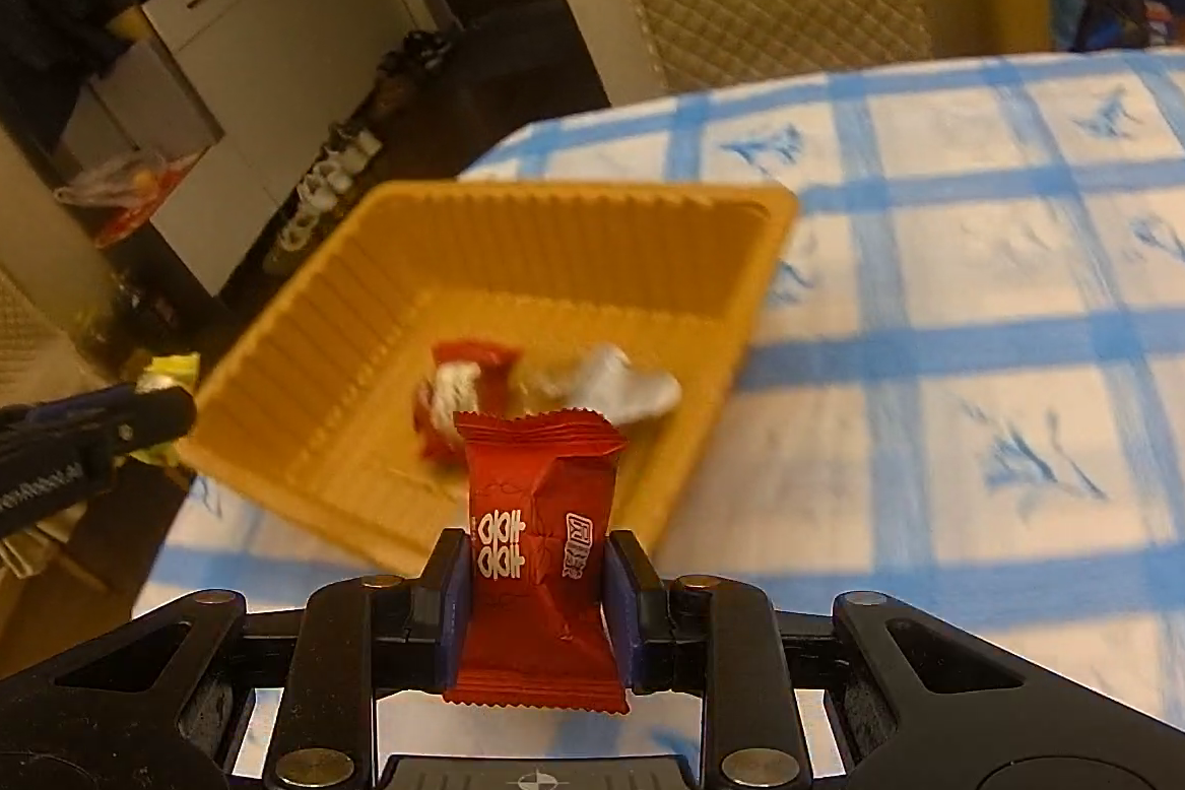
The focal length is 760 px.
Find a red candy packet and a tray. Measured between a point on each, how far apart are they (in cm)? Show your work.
Red candy packet: at (540, 472), depth ≈ 13.5 cm
Tray: at (659, 271), depth ≈ 36.7 cm
Difference across the image ≈ 8.8 cm
Depth difference = 36.7 - 13.5 = 23.2 cm
Total distance = sqrt(difference across the image^2 + depth difference^2) = sqrt(8.8^2 + 23.2^2) = 24.8 cm
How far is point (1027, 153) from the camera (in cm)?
35.5
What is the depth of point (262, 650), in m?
0.086
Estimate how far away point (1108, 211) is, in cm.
30.6
